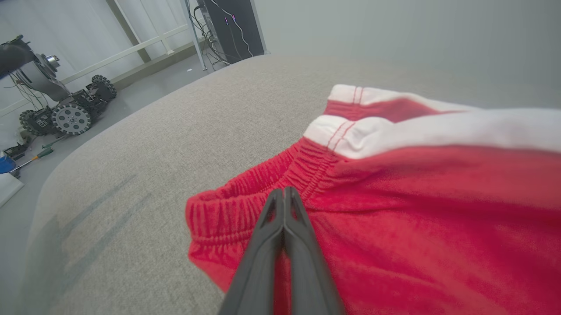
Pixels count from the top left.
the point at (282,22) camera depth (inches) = 28.4
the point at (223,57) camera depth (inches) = 59.4
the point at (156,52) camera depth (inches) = 80.8
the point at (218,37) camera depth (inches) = 55.1
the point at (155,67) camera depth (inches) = 78.9
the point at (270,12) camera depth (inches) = 28.9
